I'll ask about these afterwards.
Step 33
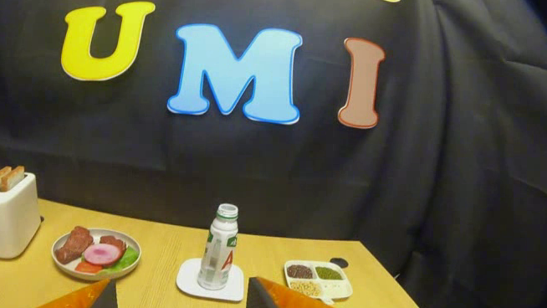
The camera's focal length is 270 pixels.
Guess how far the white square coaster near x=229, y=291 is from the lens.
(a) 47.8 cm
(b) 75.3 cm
a
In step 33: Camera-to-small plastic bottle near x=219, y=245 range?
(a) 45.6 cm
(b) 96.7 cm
a
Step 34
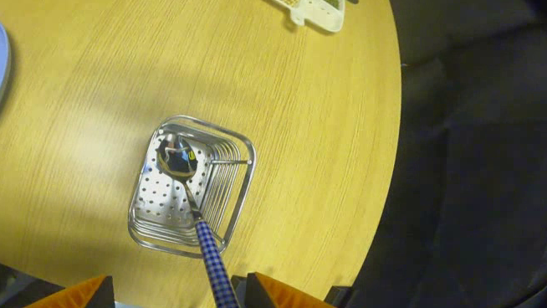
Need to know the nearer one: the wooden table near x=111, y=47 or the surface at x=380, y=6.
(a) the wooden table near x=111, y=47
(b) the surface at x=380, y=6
a
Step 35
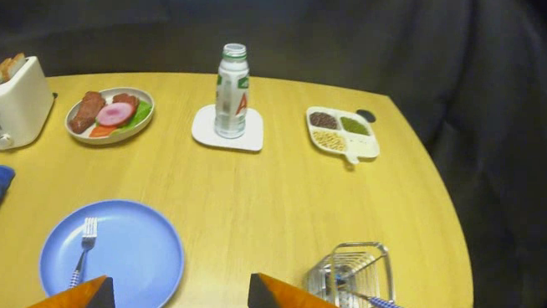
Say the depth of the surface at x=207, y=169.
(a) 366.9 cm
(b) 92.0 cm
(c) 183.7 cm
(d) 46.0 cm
d
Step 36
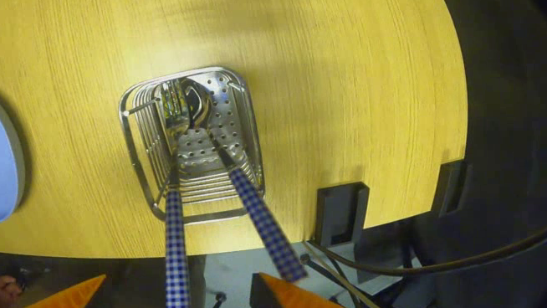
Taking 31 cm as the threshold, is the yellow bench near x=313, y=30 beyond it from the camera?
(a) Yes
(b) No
b
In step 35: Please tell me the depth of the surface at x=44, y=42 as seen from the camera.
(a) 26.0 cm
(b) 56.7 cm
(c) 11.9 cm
b
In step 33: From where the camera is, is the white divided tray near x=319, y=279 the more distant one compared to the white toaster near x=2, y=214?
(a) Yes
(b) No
a
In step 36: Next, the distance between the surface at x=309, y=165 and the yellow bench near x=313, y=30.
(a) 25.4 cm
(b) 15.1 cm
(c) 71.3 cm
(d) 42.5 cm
b
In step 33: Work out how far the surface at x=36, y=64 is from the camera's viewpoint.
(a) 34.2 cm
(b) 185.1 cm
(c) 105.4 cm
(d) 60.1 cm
d
